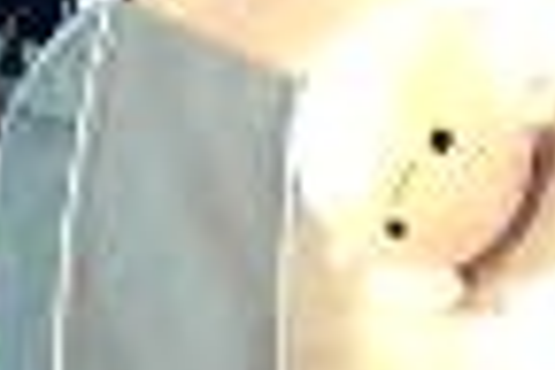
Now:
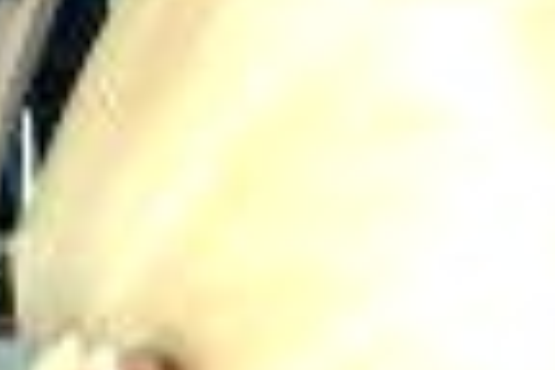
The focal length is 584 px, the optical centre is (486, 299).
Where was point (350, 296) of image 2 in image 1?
out of view
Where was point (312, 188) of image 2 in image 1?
out of view
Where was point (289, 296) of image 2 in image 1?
out of view
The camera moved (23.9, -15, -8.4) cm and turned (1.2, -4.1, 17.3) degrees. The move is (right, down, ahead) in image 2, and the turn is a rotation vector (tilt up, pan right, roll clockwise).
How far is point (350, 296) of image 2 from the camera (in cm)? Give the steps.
Match in image 1: out of view, so can't triangulate
Estimated depth ≈ 27.9 cm
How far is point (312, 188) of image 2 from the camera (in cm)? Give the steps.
Match in image 1: out of view, so can't triangulate
Estimated depth ≈ 29.3 cm
